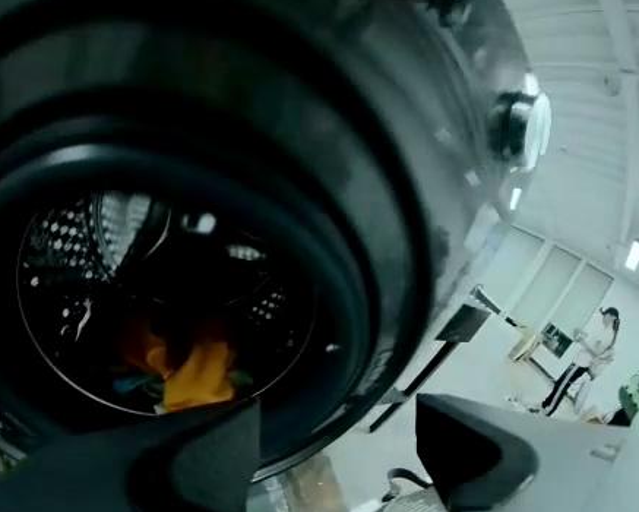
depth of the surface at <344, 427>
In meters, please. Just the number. 0.263
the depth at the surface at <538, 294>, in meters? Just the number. 3.364
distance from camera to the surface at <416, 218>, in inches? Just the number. 4.9
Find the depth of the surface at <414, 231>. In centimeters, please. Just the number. 13.0
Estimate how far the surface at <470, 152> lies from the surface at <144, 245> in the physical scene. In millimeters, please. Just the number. 606
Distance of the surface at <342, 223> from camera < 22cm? yes
